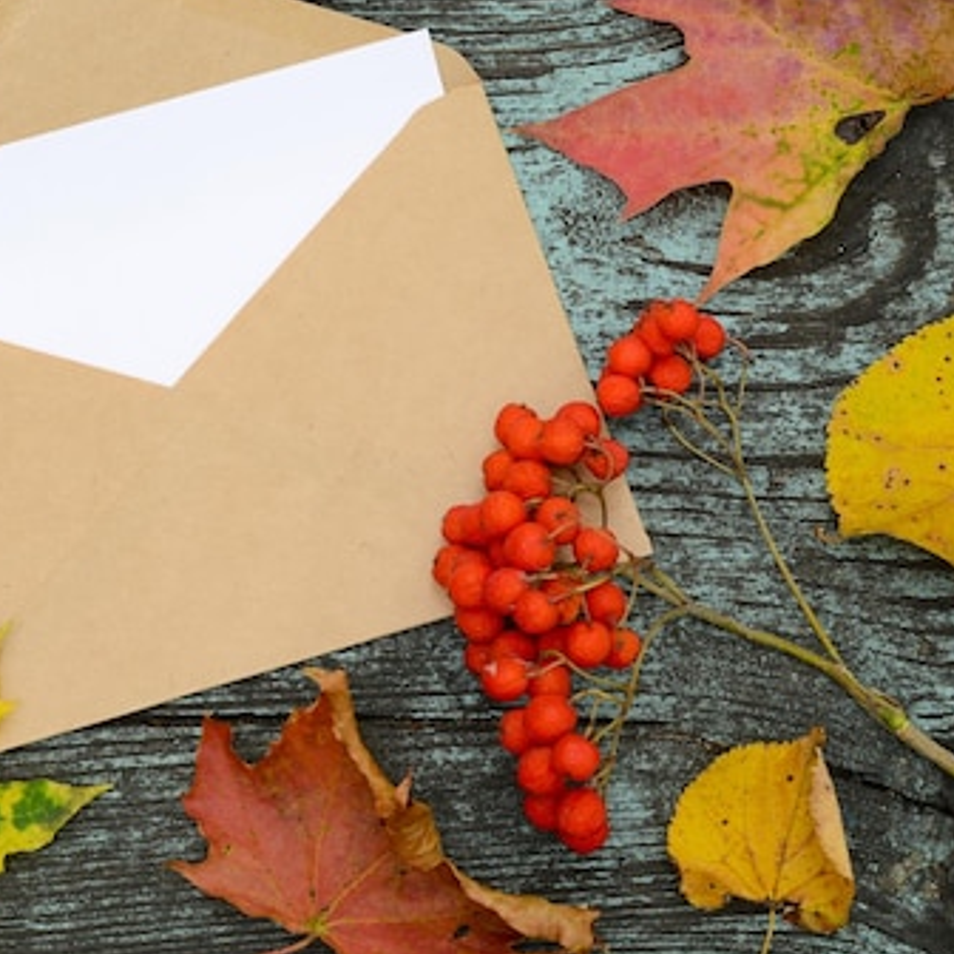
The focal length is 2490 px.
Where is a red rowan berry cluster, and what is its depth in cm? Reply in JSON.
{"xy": [540, 606], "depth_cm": 52.9}
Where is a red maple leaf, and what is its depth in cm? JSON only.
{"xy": [344, 864], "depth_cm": 54.3}
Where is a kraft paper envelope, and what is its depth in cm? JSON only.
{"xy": [140, 410], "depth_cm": 57.1}
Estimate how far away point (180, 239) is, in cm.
57.6
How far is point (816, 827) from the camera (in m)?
0.544
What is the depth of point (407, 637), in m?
0.564
